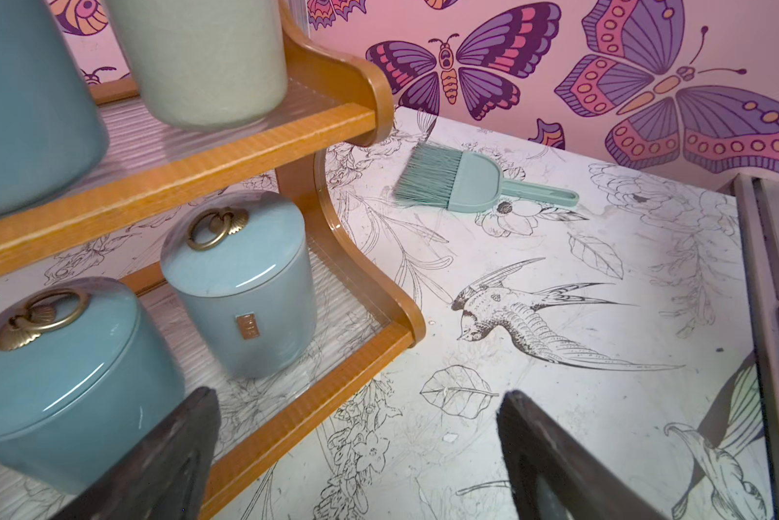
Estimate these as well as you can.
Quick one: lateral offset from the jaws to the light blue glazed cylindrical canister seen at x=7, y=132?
Roughly 109 millimeters left.
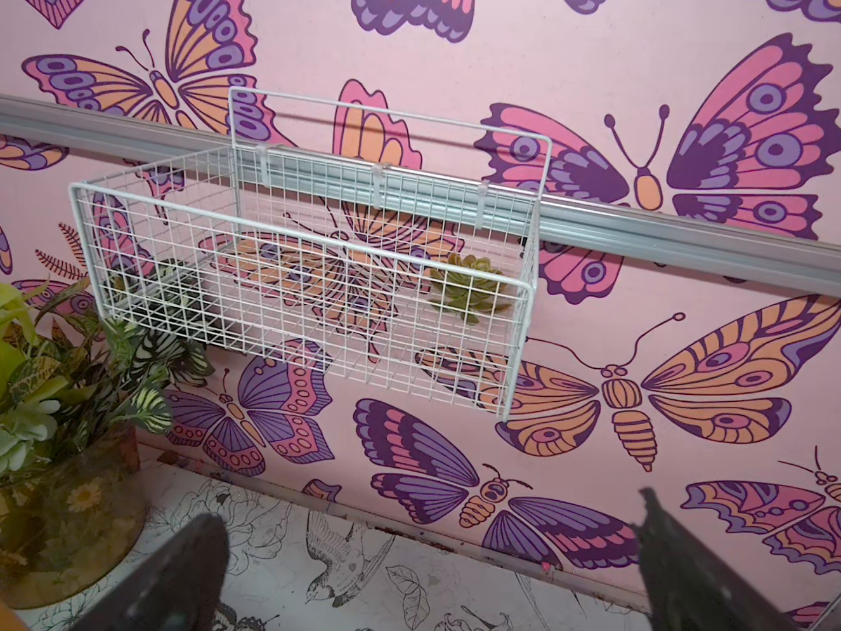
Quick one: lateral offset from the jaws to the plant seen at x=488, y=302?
Roughly 43 millimeters right.
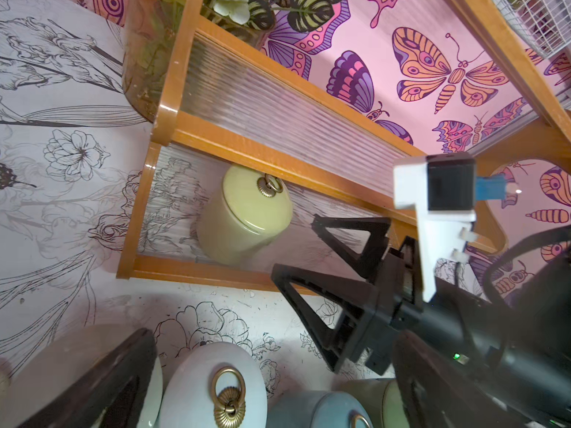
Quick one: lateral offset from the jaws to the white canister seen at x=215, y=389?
Roughly 38 millimeters left.
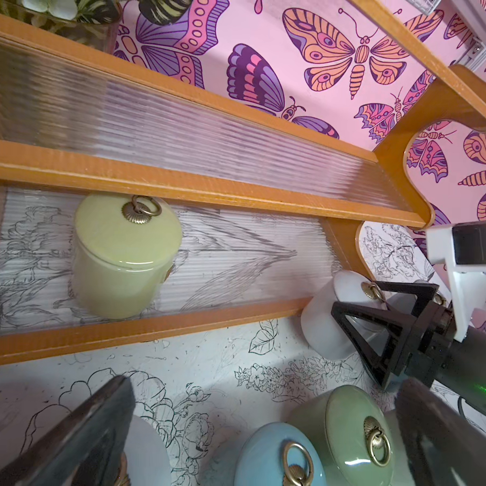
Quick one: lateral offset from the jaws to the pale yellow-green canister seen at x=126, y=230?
Roughly 104 millimeters left.
